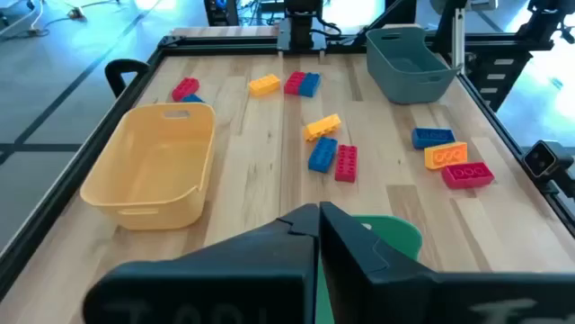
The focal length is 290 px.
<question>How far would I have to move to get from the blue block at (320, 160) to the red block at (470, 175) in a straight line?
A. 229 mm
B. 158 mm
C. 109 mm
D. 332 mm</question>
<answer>A.</answer>
